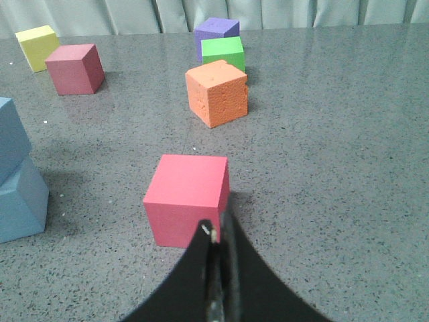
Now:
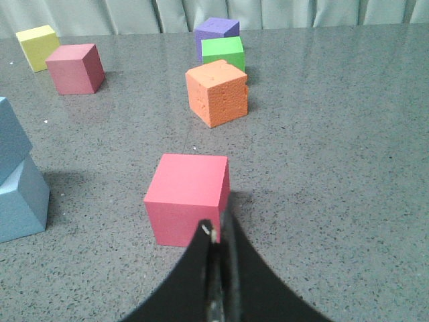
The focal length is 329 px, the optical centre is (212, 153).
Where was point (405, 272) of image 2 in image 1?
[405, 273]
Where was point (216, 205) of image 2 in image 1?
[215, 206]
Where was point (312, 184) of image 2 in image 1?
[312, 185]
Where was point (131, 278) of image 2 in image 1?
[130, 279]
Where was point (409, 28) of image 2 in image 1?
[410, 28]
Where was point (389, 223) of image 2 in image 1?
[390, 224]
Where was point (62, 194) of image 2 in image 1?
[61, 195]
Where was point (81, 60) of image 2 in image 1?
[81, 60]
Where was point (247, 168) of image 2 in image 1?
[247, 169]
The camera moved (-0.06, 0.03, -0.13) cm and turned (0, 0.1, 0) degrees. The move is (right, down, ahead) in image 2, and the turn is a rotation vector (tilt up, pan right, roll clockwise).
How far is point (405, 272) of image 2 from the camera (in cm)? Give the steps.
In image 1: (405, 273)
Lens distortion: small
Without the rotation = (405, 273) rotated by (0, -0.1, 0) degrees = (404, 273)
Parallax in x = 404 - 405 = -1 px, too small to triangulate
Depth ≈ 26.7 cm
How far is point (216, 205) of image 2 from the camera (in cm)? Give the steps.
In image 1: (215, 206)
Lens distortion: small
Without the rotation = (215, 206) rotated by (0, -0.1, 0) degrees = (214, 206)
Parallax in x = 214 - 216 = -2 px, too small to triangulate
Depth ≈ 25.9 cm
